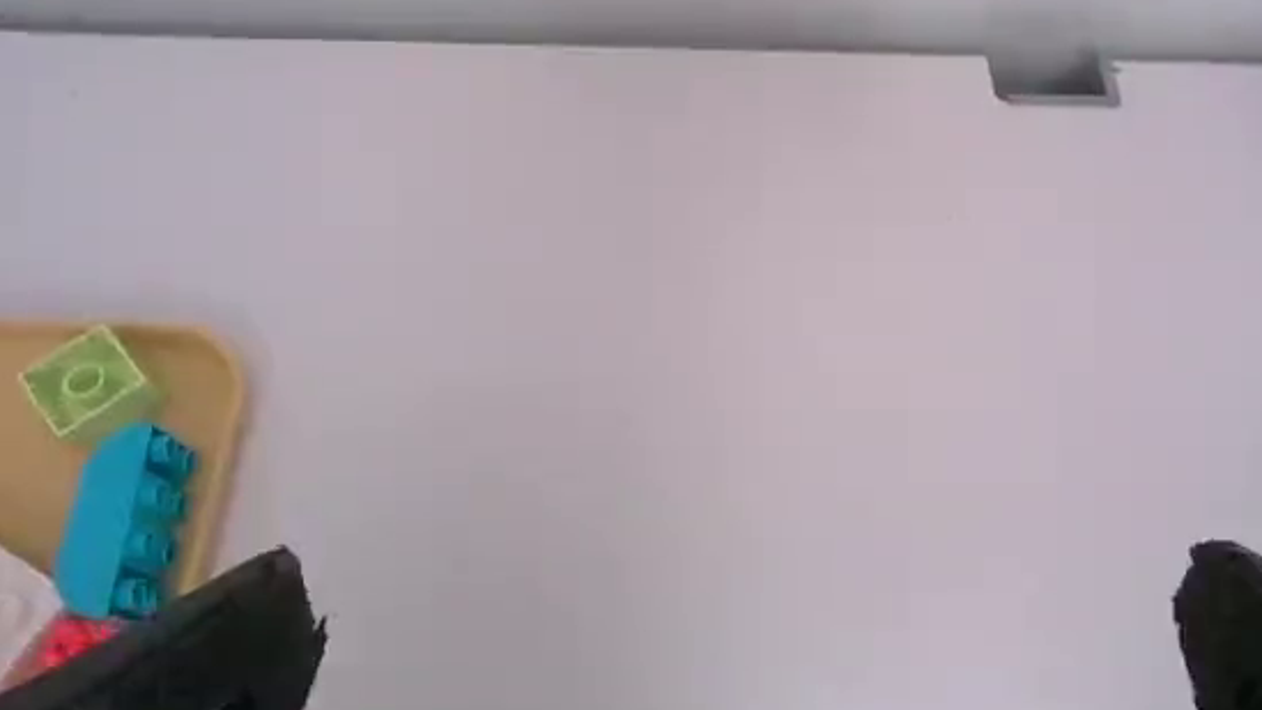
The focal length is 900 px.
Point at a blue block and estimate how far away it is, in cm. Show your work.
Location: (116, 554)
Endpoints: (96, 617), (155, 426)
Apparent size = √((155 - 96)² + (617 - 426)²) = 200 px
True size ≈ 6.1 cm
Distance = focal length · true size / apparent size = 900 · 6.1 / 200 = 27.4 cm
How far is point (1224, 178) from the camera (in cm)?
44.0
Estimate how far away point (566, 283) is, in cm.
38.3
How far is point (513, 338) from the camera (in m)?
0.368
